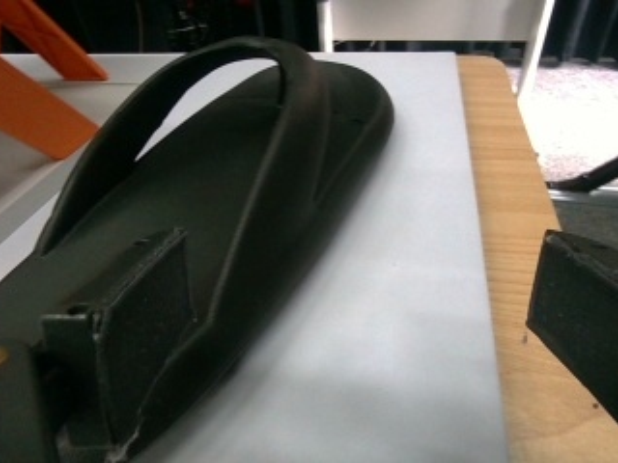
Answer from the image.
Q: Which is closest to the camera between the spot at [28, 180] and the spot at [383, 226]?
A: spot at [383, 226]
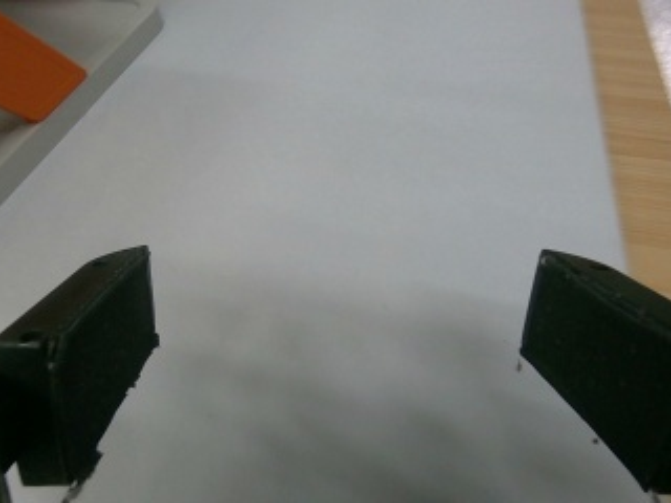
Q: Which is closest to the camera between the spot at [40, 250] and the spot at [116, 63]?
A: spot at [40, 250]
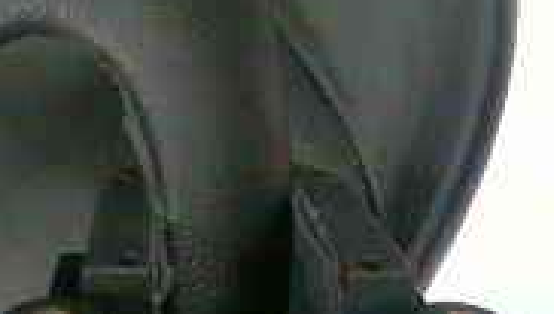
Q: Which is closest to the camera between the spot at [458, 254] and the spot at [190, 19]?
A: spot at [190, 19]
